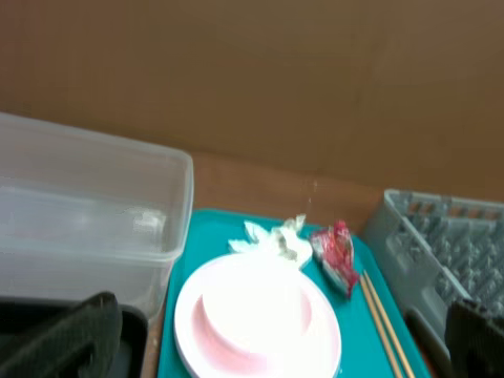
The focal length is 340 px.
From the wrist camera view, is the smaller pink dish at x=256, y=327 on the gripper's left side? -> yes
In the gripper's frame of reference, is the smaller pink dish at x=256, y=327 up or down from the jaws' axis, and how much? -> Move 20.3cm down.
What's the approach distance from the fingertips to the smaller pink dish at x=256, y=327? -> 17.7cm from the fingertips.
